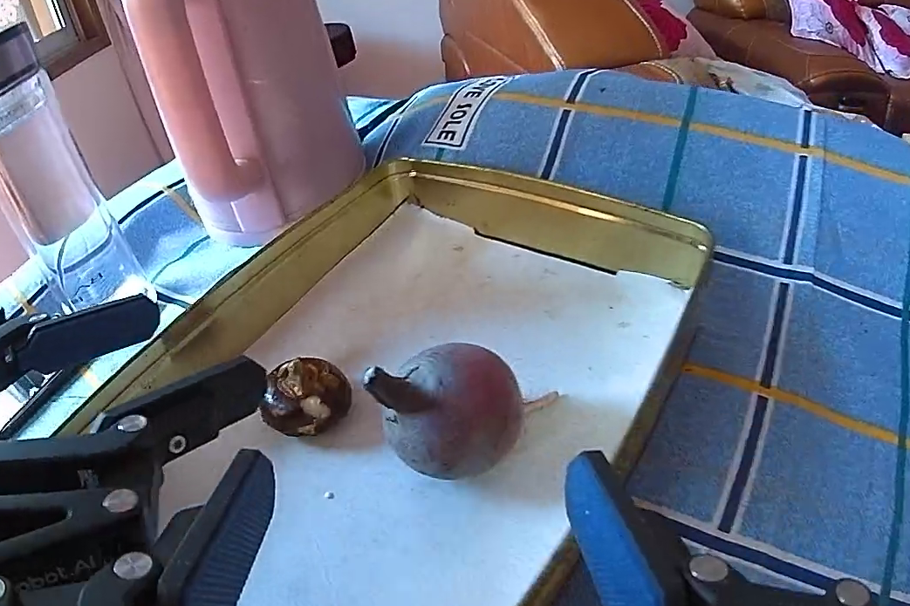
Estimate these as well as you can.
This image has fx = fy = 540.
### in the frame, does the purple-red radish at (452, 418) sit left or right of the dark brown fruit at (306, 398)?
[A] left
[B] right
B

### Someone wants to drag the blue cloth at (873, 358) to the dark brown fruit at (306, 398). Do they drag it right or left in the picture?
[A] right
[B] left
B

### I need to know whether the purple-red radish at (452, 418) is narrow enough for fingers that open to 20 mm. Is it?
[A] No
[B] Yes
A

